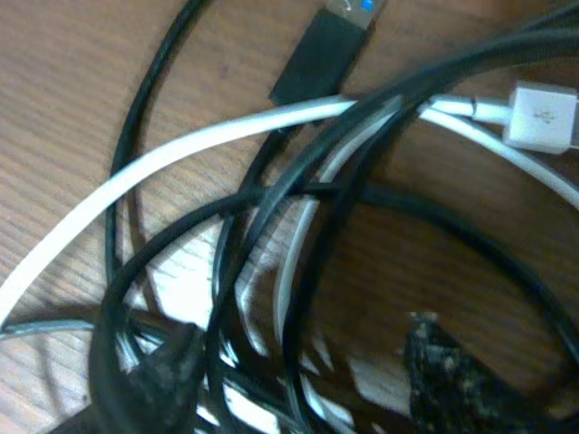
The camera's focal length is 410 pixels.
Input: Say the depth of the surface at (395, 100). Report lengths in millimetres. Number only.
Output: 102
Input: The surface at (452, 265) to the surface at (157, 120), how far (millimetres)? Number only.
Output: 94
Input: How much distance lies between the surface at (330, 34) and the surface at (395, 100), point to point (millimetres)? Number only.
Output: 26
